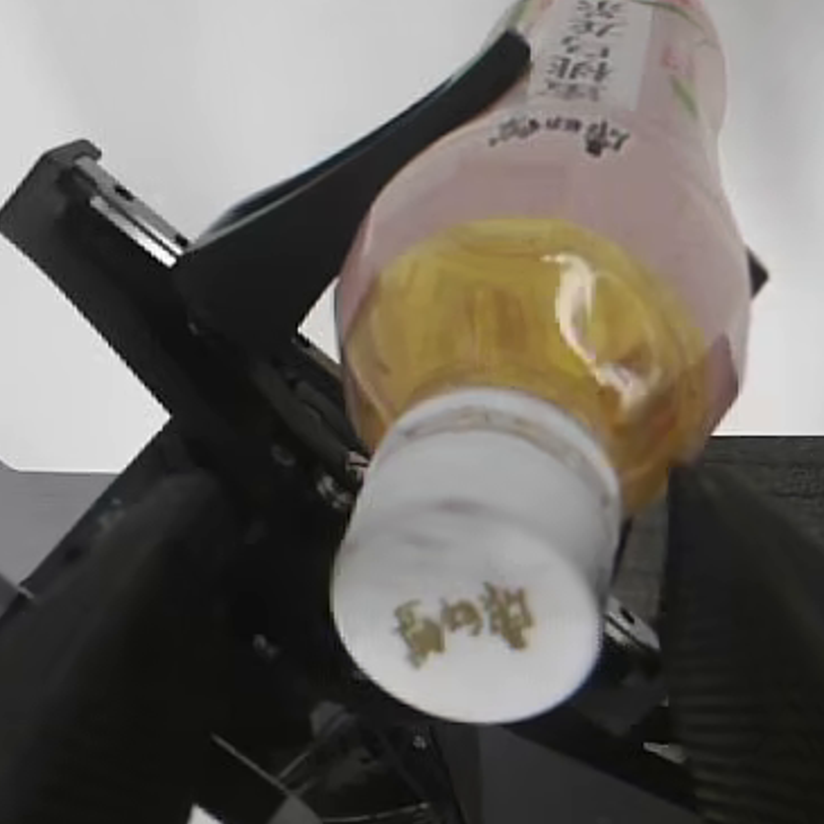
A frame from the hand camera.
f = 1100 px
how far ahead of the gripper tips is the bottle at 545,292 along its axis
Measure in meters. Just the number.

0.025

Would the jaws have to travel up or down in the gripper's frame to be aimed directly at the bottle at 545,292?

up

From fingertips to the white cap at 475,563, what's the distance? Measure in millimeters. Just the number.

13

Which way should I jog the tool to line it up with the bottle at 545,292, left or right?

right

